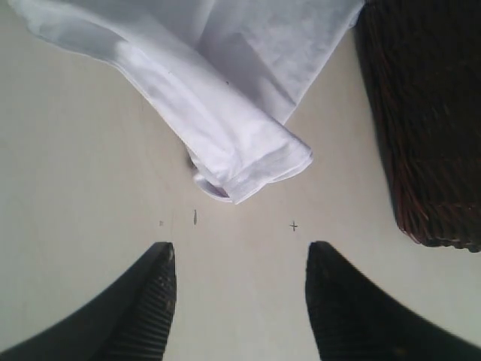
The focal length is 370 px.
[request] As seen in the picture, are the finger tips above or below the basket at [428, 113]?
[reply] below
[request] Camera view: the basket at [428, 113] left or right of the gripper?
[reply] right
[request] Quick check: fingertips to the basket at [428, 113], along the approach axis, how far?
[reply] 24.4 centimeters
